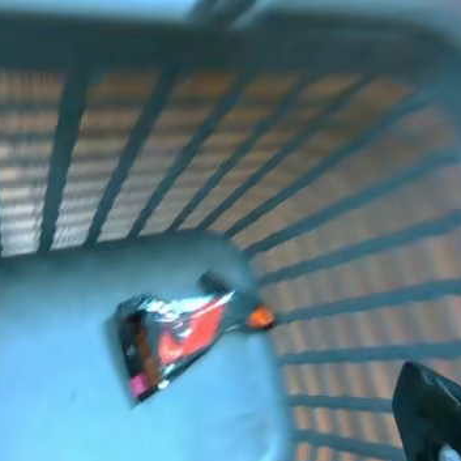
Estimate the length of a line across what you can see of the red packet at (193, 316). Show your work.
Physical size ≈ 11.6 cm
Edges: (123, 357), (237, 291)
Size in the image = √((237 − 123)² + (357 − 291)²) = 132 px
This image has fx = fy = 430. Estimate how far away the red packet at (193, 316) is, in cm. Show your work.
Distance from the camera = focal length × physical size / size in the image = 430 × 11.6 / 132 = 37.8 cm
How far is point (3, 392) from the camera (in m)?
0.298
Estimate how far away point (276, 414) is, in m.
0.368
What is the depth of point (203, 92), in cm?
18.4
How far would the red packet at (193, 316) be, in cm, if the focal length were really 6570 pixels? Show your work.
Distance from the camera = focal length × physical size / size in the image = 6570 × 11.6 / 132 = 577.4 cm
